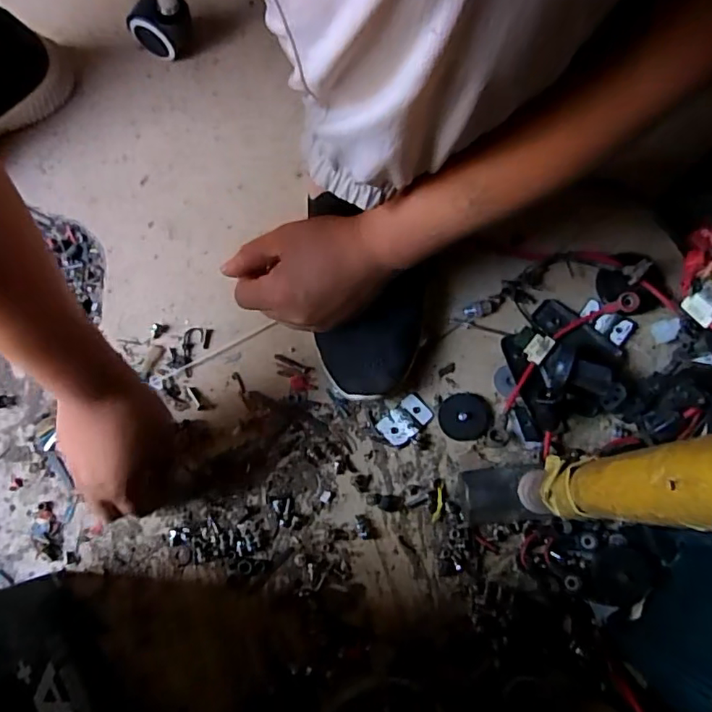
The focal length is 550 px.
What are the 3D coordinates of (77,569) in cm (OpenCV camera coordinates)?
(-22.6, 17.4, 44.8)

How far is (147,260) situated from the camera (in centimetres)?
51.2

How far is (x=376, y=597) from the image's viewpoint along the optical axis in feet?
1.47

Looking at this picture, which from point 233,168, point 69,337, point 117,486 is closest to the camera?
point 69,337

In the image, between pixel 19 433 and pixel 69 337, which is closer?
pixel 69 337

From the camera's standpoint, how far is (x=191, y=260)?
50.8 cm

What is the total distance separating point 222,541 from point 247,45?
1.583ft

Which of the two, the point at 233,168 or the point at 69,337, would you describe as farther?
the point at 233,168

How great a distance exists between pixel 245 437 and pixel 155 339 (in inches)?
4.75

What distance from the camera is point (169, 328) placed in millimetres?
496

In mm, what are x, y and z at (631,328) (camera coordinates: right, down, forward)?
(246, -24, 492)

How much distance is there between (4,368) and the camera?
19.14 inches

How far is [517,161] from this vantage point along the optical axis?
0.29 meters

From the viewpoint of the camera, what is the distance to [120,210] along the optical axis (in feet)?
1.72

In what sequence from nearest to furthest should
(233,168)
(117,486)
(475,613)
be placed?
1. (117,486)
2. (475,613)
3. (233,168)

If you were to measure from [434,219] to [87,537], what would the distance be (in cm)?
37.6

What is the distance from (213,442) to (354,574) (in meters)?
0.16

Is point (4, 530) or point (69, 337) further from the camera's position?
point (4, 530)

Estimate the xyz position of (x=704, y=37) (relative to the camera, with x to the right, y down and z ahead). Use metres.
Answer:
(0.135, -0.124, 0.214)

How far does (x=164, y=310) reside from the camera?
0.50 meters

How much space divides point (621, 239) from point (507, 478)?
30.3cm

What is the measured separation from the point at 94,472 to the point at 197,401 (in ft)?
0.39

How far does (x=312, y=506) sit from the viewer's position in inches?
18.21
